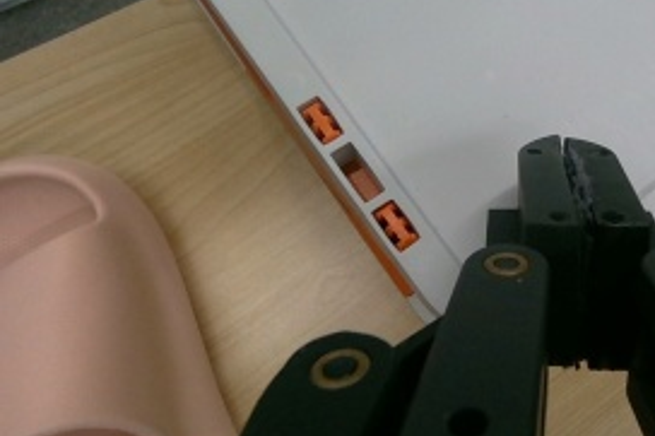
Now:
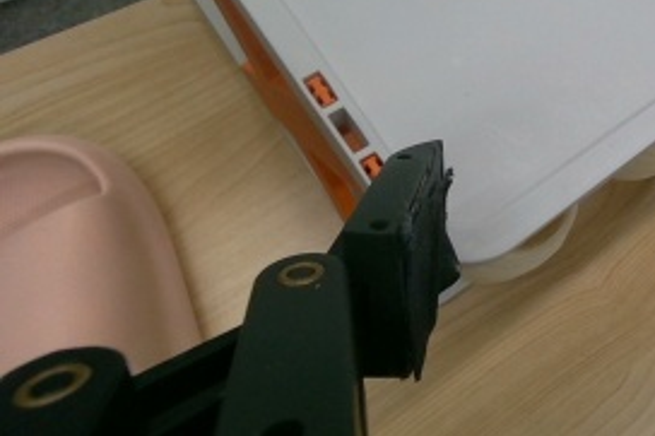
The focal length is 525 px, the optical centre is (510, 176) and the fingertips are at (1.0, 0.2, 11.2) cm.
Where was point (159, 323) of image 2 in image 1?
[165, 357]
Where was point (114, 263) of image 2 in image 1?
[112, 298]
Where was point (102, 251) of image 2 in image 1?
[98, 286]
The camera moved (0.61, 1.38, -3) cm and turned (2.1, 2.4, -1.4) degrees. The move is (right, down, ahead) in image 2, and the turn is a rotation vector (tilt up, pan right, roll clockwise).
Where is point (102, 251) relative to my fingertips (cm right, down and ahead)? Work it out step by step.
Match in image 1: (98, 286)
Lens distortion: small
With the camera's turn undone = (98, 286) rotated by (-2.1, -2.4, 1.4) degrees = (55, 300)
Parallax in y = 300 - 251 = 49 px
Pixels from centre = 300 - 176 = 124 px
Depth = (focal length * move down - pixels from centre * move ahead) / parallax = (525 * 1.38 - 124 * (-3)) / 49 = (724.5 - (-372)) / 49 = 1096.5 / 49 = 22.4 cm
Right of the camera: about -17.7 cm
Down from the camera: about 3.3 cm
Offset = (right, down, depth) - fingertips = (-17.7, 3.3, 22.4) - (1.0, 0.2, 11.2) = (-18.7, 3.1, 11.2) cm
If I closed now, would that point be between the fingertips? no
